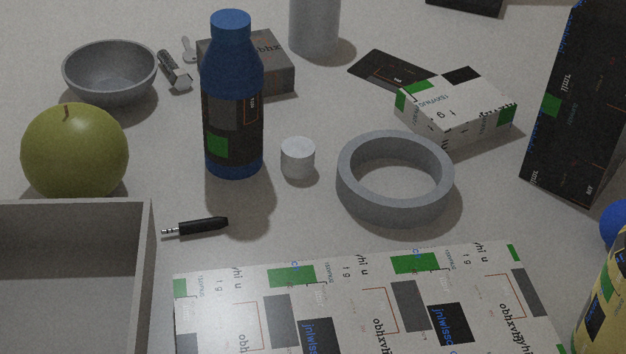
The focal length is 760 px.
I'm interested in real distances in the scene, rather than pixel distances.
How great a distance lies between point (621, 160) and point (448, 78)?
0.169m

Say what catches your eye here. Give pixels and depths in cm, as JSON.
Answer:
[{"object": "card", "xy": [388, 71], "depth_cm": 76.4}, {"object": "bowl", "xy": [110, 71], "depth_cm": 72.7}, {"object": "cylinder", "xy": [297, 157], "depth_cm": 62.5}]

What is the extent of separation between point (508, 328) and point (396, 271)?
0.085 m

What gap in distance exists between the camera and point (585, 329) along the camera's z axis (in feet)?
1.621

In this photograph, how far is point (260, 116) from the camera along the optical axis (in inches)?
24.03

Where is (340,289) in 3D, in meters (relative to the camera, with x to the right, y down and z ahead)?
(0.019, 0.077, 0.524)

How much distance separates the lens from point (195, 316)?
1.644ft

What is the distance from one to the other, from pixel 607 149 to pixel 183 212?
13.16 inches

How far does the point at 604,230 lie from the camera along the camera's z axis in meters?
0.583

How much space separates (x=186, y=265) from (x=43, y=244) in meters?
0.107

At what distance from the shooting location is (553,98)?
0.594 metres

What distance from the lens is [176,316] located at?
1.643 ft

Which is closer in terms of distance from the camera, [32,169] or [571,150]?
[32,169]

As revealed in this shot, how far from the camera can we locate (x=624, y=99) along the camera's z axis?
55.7 cm

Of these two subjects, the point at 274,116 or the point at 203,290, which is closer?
the point at 203,290

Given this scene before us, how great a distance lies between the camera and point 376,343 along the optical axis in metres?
0.493

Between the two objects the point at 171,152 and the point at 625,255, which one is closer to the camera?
the point at 625,255

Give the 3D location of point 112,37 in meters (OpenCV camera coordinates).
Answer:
(-0.206, -0.143, 0.785)
